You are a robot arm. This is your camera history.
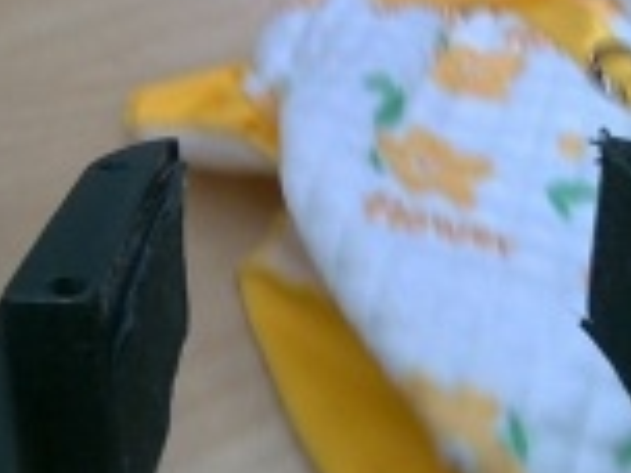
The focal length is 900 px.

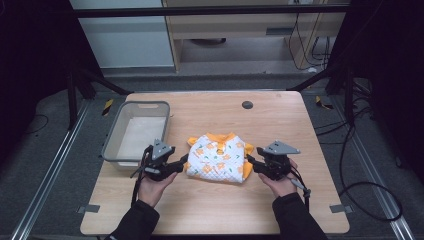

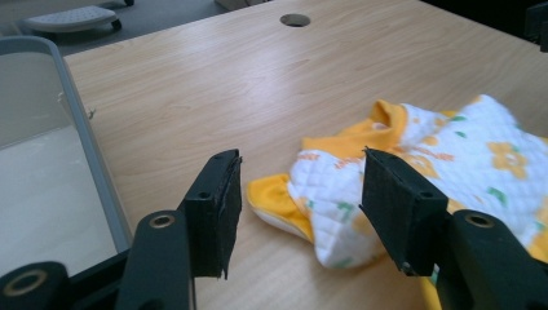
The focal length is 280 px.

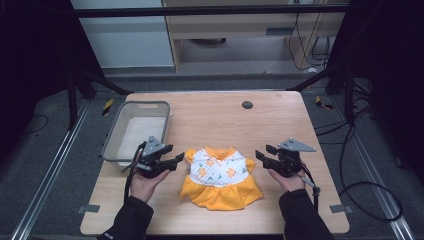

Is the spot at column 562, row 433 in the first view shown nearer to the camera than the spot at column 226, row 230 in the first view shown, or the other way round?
the spot at column 562, row 433 in the first view shown
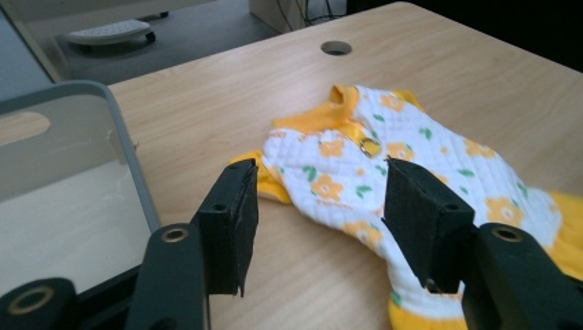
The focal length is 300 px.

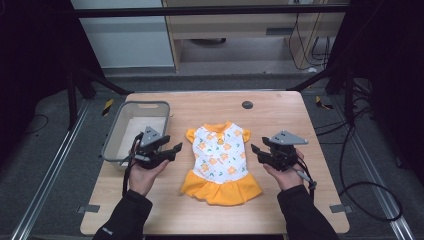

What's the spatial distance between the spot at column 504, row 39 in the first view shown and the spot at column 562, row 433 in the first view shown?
~12.2 centimetres
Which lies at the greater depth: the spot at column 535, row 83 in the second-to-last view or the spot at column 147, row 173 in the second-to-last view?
the spot at column 535, row 83 in the second-to-last view
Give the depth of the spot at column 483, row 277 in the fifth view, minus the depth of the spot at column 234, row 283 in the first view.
-16.4 centimetres
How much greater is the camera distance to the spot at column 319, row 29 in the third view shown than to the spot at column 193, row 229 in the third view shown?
~35.4 centimetres
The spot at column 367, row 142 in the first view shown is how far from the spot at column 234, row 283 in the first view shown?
~5.0 centimetres
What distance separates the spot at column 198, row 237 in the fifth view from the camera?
~6.5 centimetres
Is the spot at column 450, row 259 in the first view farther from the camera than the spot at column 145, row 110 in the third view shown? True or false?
false
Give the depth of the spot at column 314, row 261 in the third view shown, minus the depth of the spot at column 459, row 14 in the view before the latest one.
-45.6 centimetres
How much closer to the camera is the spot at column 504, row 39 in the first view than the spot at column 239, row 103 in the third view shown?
6.1 centimetres
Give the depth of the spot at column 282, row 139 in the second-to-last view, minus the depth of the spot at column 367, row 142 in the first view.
7.7 centimetres
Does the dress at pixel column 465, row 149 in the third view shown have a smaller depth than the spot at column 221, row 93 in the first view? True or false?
true
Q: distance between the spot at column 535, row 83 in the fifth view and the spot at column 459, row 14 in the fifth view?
~34.9 centimetres
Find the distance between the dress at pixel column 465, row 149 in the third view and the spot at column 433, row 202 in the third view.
~16.5 centimetres
